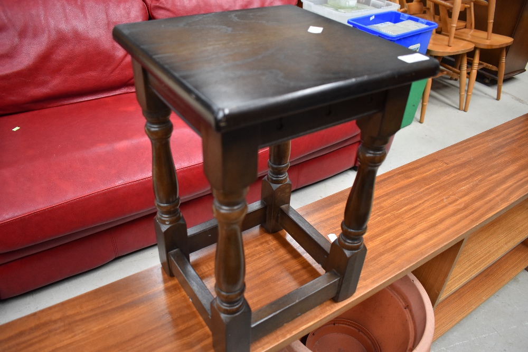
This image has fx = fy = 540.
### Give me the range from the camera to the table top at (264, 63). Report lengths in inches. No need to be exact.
Looks like 32 inches.

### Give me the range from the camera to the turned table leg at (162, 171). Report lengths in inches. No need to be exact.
Looks like 37 inches.

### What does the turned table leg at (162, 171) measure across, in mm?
39 millimeters or so.

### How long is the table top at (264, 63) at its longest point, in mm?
Estimated 481 millimeters.

